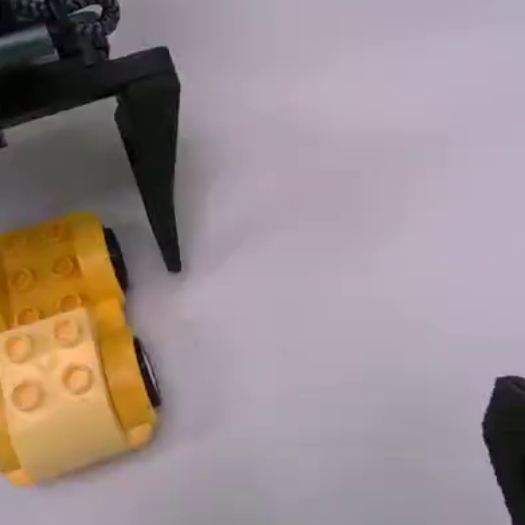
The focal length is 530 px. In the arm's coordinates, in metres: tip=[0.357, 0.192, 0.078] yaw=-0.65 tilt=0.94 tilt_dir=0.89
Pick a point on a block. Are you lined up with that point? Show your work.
Block: pixel (53, 404)
Spot straight below the gripper: (230, 453)
Offset right in the image ≈ -0.057 m
Offset up in the image ≈ 0.012 m
Image right, in the arm's axes = (cos(yaw), sin(yaw)) = (cos(-0.65), sin(-0.65)) = (0.796, -0.605)
Image up, in the arm's axes = (-sin(yaw), cos(yaw)) = (0.605, 0.796)
Move = offset right * image right + offset up * image up = -0.057 * (0.796, -0.605) + 0.012 * (0.605, 0.796) = (-0.038, 0.044) m
New position = tip + move = (0.357, 0.192) + (-0.038, 0.044) = (0.319, 0.236) m
Distance to move = sqrt((-0.038)^2 + 0.044^2) = 0.058 m
Lined up (within 0.02 m)? 0.058 >= 0.02, so no
